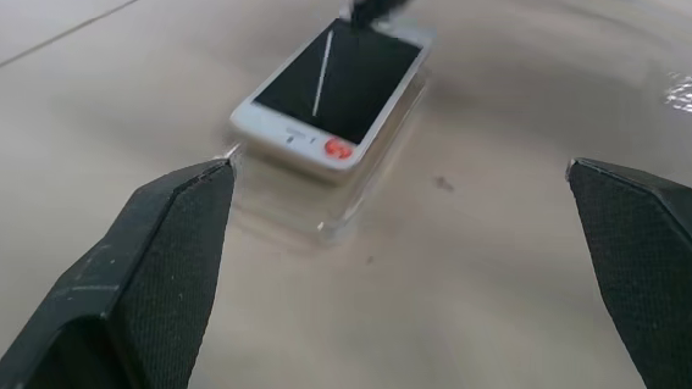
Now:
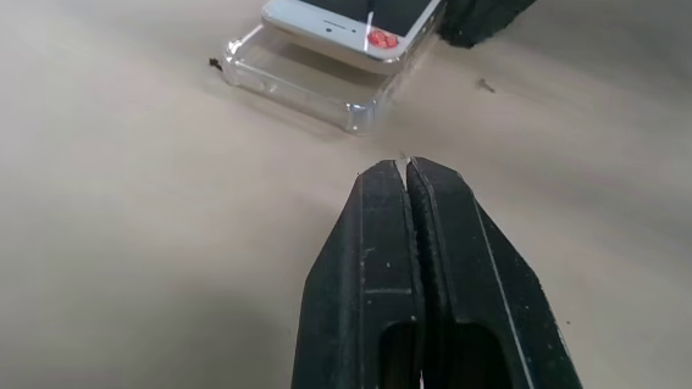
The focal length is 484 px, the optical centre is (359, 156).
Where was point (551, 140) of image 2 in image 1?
[504, 239]
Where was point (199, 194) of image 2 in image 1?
hidden
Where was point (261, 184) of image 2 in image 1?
[246, 301]
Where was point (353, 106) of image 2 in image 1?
[326, 216]
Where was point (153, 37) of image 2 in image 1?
[140, 148]
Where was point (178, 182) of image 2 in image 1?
hidden
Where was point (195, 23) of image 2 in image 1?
[180, 131]
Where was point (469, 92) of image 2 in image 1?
[431, 192]
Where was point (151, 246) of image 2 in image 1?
hidden
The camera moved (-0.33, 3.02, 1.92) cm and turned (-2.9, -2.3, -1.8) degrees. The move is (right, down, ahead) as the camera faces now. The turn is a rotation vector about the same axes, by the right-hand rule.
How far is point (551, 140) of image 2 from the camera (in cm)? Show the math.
Match in image 1: (504, 239)
Lens distortion: small
Without the rotation = (504, 239) rotated by (2.9, 2.3, 1.8) degrees = (522, 220)
Shift in y = 220 − 140 = 80 px
Pixels from centre = 220 − 156 = 64 px
Depth = (focal length × move down − pixels from centre × move ahead) ÷ shift = (484 × 3.02 − 64 × 1.92) ÷ 80 = (1461.68 − 122.88) ÷ 80 = 1338.8 ÷ 80 = 16.7 cm
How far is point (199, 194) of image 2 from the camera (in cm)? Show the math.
Match in image 1: hidden, so can't triangulate
Depth ≈ 13.7 cm
